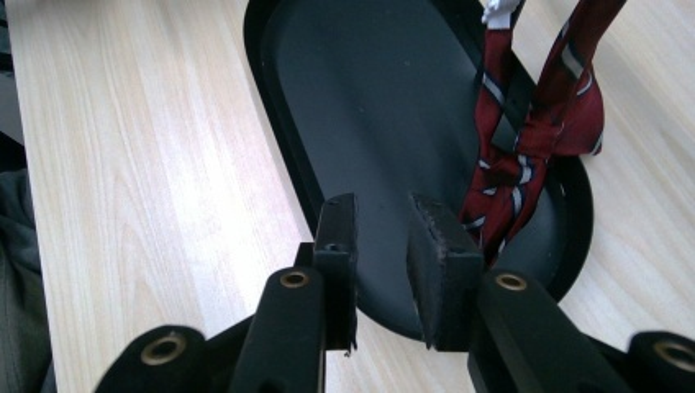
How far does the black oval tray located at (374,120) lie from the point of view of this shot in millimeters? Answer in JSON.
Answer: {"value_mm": 250}
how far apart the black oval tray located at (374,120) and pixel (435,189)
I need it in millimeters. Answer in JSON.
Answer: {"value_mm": 64}
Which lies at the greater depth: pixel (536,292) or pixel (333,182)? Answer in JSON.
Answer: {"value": "pixel (333,182)"}
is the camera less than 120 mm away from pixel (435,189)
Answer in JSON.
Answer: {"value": false}
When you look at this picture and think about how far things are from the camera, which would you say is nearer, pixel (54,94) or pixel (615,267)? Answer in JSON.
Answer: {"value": "pixel (615,267)"}
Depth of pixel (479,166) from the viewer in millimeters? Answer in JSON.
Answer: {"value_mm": 222}
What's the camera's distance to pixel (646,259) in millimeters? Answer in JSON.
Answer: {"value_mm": 207}
